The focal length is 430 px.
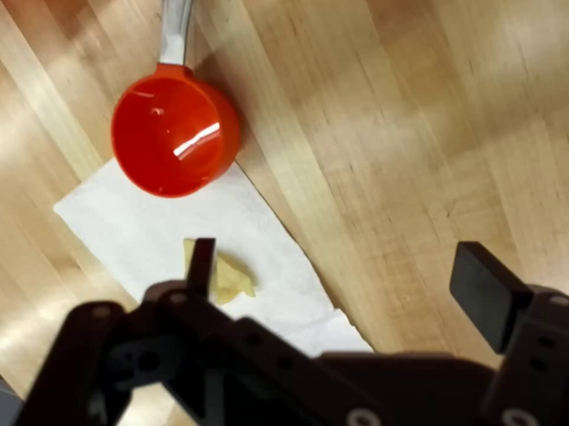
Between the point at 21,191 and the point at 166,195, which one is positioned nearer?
the point at 166,195

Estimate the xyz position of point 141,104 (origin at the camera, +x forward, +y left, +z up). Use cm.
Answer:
(22.0, 7.4, 5.6)

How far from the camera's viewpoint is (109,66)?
0.246 m

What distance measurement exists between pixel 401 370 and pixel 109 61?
0.230m

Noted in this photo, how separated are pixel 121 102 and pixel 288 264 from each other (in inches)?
5.39

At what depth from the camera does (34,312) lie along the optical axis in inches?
14.77

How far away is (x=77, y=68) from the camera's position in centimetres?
25.1

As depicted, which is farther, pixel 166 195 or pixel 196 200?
pixel 196 200

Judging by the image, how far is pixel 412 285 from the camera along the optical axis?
10.29 inches

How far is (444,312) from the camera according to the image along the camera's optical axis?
26.4 cm

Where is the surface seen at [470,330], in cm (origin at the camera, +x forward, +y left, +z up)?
(26.5, -11.0, -7.0)

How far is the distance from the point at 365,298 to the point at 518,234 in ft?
0.301

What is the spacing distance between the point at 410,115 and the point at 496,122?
3.8 centimetres

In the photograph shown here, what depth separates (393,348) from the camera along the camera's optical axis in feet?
0.941

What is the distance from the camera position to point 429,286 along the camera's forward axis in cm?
25.8

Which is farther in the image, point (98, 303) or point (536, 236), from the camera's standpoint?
point (536, 236)

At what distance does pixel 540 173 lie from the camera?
0.215 m
